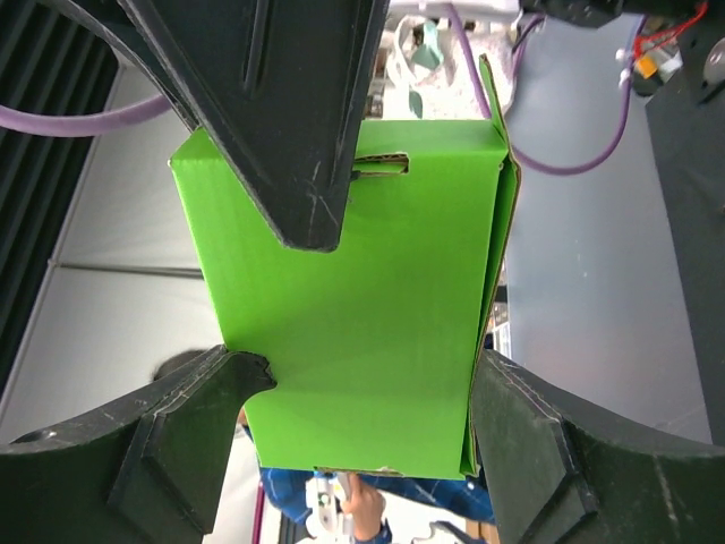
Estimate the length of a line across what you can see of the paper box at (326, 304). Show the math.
Physical size ≈ 8.2 cm
Opposite edges: (216, 314), (493, 290)
Size in pixels = √((493 − 216)² + (314 − 290)²) = 278 px
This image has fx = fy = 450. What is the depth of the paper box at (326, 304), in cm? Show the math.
Distance = focal length × physical size / size in pixels = 450 × 8.2 / 278 = 13.3 cm
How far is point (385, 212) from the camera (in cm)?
10.8
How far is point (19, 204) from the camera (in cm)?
223.6
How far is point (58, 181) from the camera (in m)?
2.49
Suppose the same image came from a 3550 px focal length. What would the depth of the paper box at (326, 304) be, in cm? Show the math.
Distance = focal length × physical size / size in pixels = 3550 × 8.2 / 278 = 104.7 cm
